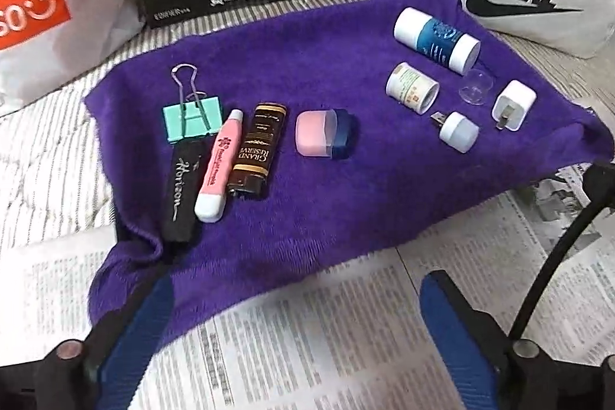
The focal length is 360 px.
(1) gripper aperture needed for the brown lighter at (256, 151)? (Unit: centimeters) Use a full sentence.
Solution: The estimated width of the brown lighter at (256, 151) is 2.4 centimeters.
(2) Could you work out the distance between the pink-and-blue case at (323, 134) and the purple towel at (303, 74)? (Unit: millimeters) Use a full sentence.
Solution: The estimated distance from the purple towel at (303, 74) to the pink-and-blue case at (323, 134) is 88 millimeters.
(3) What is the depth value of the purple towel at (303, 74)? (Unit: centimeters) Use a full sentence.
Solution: From the viewpoint of this photo, the purple towel at (303, 74) is 29.8 centimeters away.
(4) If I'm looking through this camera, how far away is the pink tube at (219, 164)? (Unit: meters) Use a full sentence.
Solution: The estimated depth of the pink tube at (219, 164) from the camera is 0.228 meters.
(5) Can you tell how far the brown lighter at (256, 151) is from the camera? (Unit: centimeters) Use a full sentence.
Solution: From the lens, the brown lighter at (256, 151) is about 23.5 centimeters away.
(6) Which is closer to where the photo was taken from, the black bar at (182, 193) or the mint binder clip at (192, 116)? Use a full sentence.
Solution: Of the black bar at (182, 193) and the mint binder clip at (192, 116), the one in front from the camera's view is the black bar.
